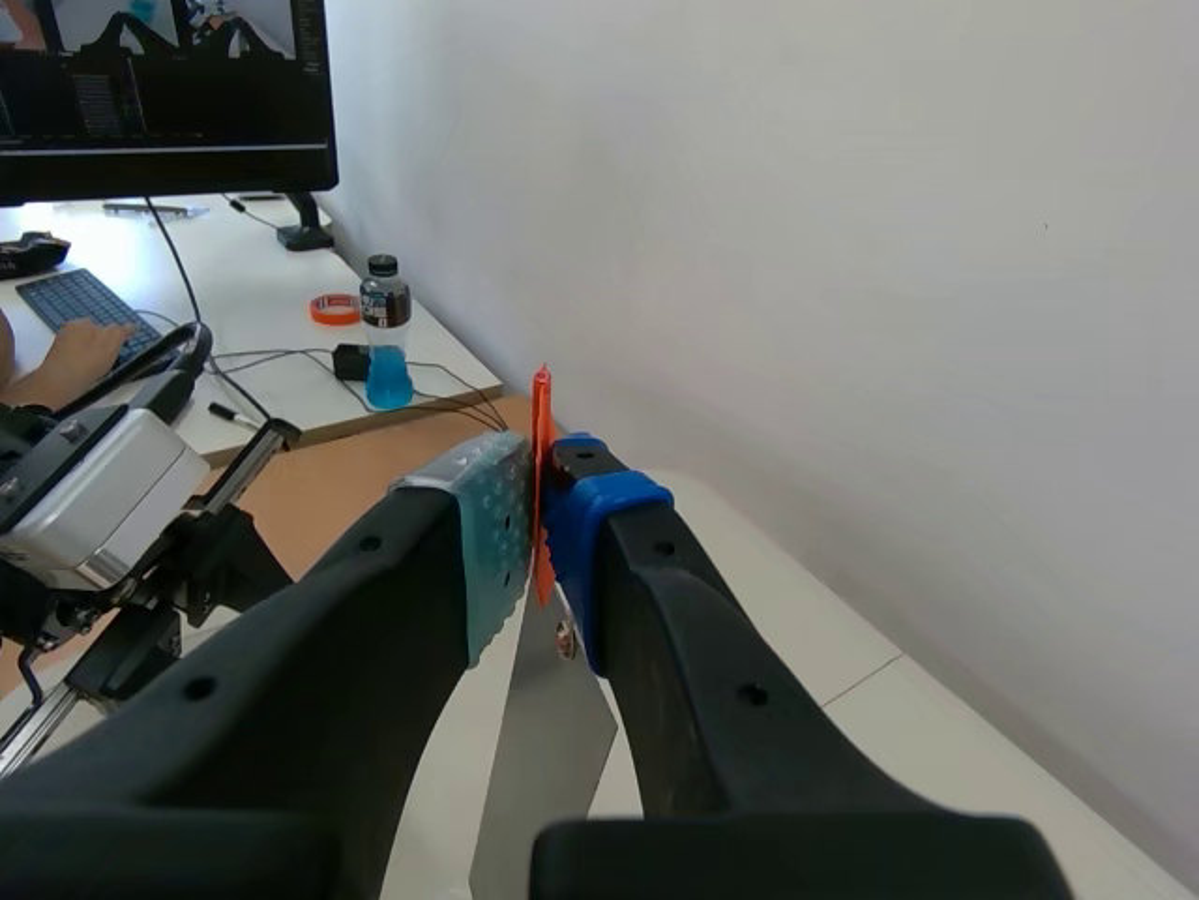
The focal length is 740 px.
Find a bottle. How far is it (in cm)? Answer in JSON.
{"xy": [384, 299], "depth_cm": 99.9}
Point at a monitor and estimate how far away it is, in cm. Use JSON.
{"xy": [132, 98], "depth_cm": 114.6}
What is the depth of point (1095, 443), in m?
0.53
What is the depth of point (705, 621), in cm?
7.6
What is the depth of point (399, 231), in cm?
142.7
